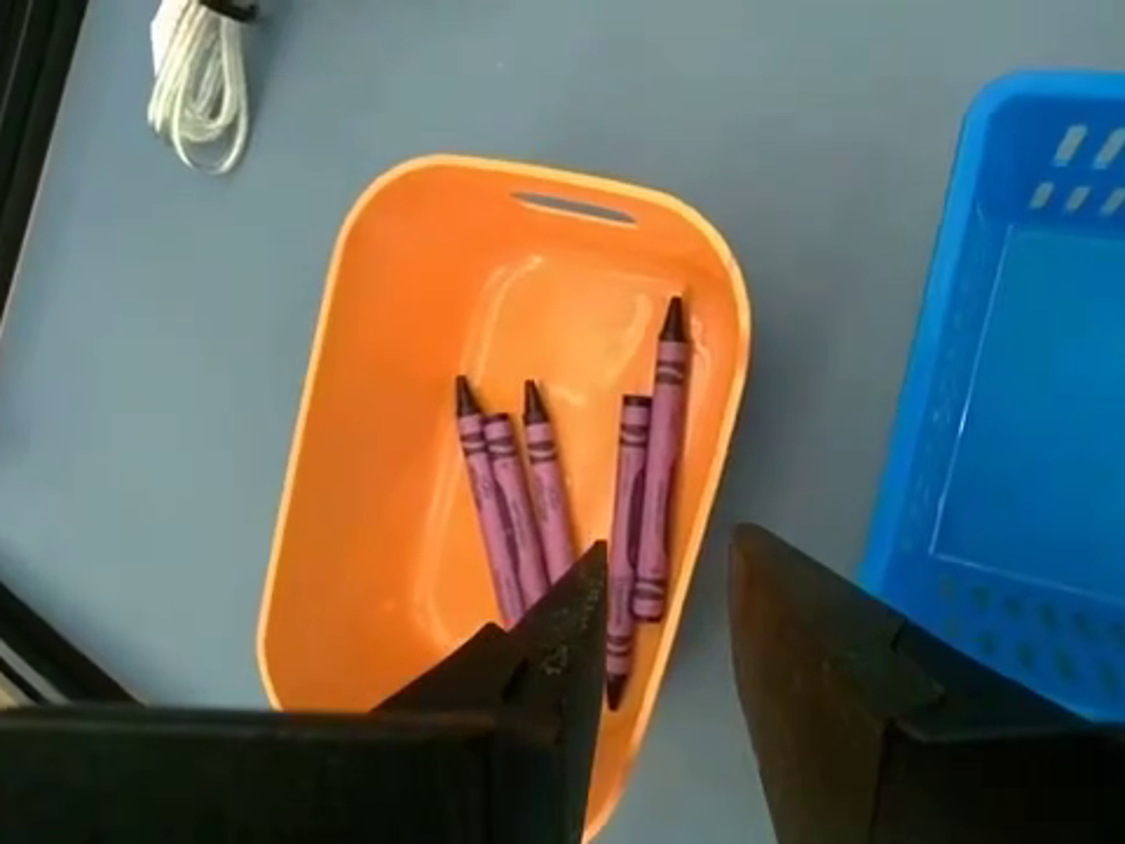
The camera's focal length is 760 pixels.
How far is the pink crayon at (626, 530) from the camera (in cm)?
21.9
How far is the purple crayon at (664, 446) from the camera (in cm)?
20.9
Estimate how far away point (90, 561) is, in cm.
31.2
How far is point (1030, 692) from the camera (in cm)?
6.2
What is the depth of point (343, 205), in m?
0.26
